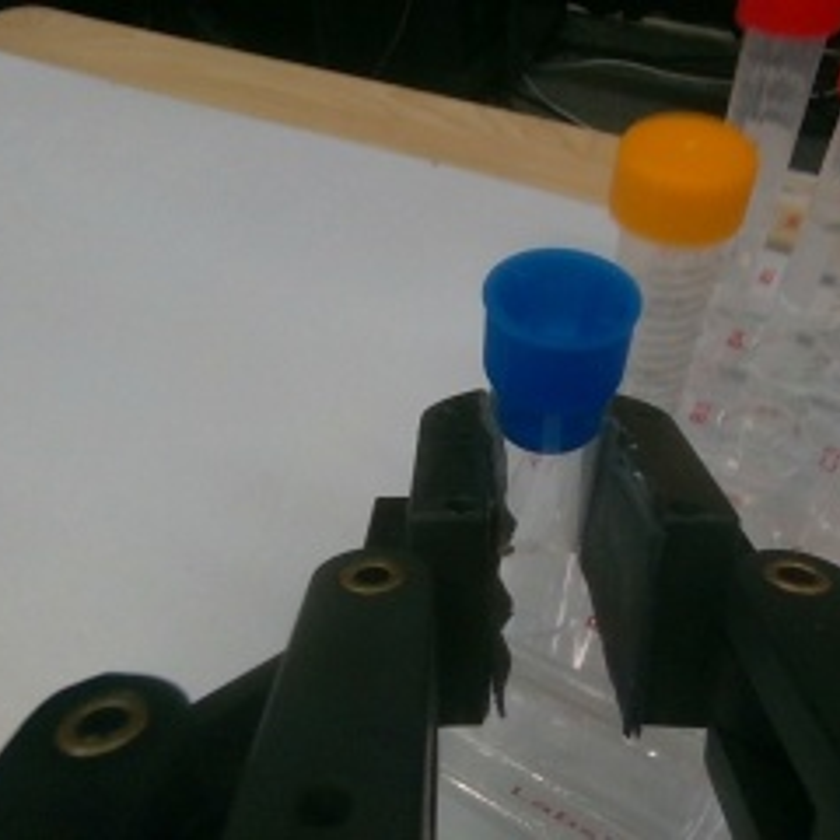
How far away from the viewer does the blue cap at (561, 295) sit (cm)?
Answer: Around 6.8 centimetres.
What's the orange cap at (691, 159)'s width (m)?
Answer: Around 0.020 metres.
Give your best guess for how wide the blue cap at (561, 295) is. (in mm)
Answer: Around 12 millimetres.
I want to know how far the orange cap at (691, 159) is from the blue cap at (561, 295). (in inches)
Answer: Around 2.2 inches.
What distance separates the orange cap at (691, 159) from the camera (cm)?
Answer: Around 11.0 centimetres.
